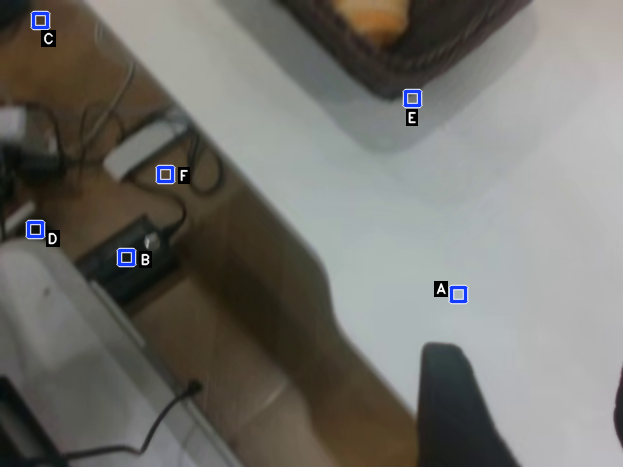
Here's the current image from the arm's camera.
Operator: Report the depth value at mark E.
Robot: roughly 1.6 feet
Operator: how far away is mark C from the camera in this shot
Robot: roughly 5.3 feet
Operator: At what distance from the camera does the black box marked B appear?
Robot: roughly 4.3 feet
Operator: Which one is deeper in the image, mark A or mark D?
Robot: mark D
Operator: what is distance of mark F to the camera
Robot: roughly 4.8 feet
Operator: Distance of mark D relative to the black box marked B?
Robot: roughly 0.9 feet
